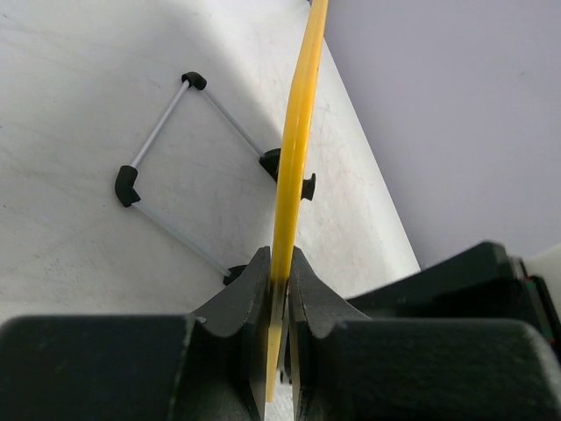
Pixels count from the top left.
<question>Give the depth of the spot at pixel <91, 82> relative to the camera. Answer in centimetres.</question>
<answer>22 cm</answer>
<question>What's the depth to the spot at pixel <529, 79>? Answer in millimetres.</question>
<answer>702 mm</answer>
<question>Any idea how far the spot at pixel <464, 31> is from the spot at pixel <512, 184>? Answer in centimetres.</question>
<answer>35 cm</answer>
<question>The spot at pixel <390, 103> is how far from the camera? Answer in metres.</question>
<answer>0.82 m</answer>
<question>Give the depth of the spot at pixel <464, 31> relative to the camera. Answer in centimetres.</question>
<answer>72 cm</answer>
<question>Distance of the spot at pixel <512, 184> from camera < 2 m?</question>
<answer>Yes</answer>
